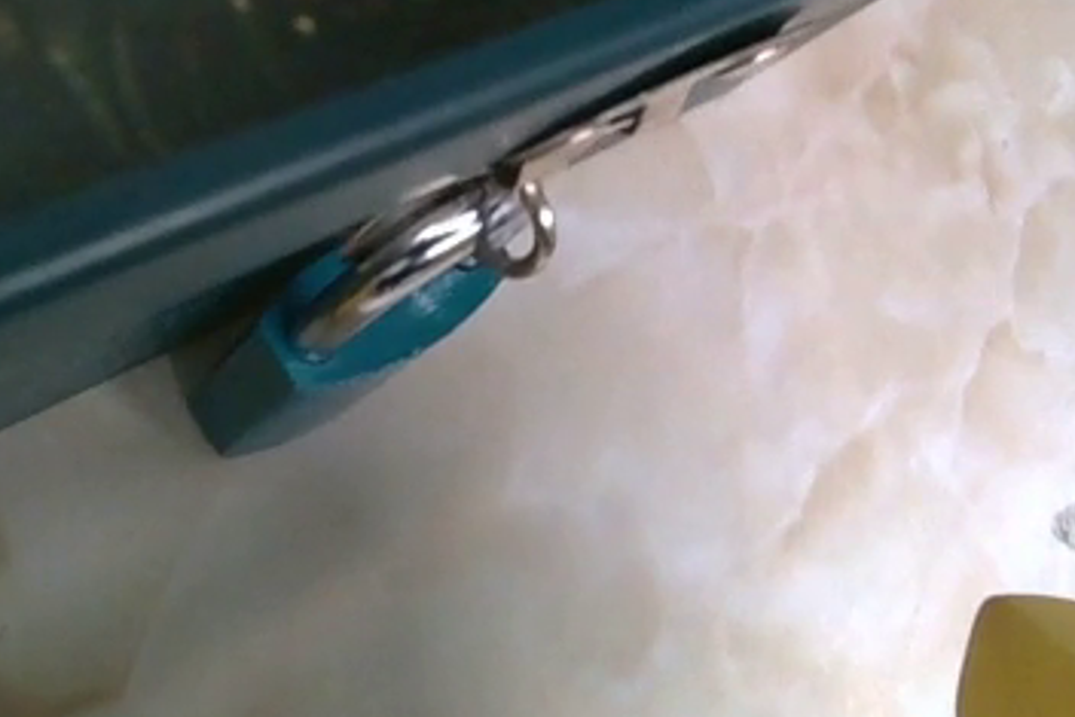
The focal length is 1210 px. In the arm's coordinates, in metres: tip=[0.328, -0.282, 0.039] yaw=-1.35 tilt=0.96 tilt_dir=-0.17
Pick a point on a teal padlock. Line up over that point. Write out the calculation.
Teal padlock: at (346, 340)
Going straight down, the gripper lands at: (320, 661)
Error right in the picture ~ -0.012 m (as if seen from straight overhead; perspective puts the point's pixel right of the landing spot)
Error up in the picture ~ 0.022 m
Picture right, in the arm's axes = (cos(yaw), sin(yaw)) = (cos(-1.35), sin(-1.35)) = (0.219, -0.976)
Picture up, in the arm's axes = (-sin(yaw), cos(yaw)) = (0.976, 0.219)
Move = error right * picture right + error up * picture up = -0.012 * (0.219, -0.976) + 0.022 * (0.976, 0.219) = (0.019, 0.017) m
New position = tip + move = (0.328, -0.282) + (0.019, 0.017) = (0.347, -0.265) m
Distance to move = sqrt(0.019**2 + 0.017**2) = 0.025 m
Lined up before the move (within 0.02 m)? 0.025 >= 0.02, so no
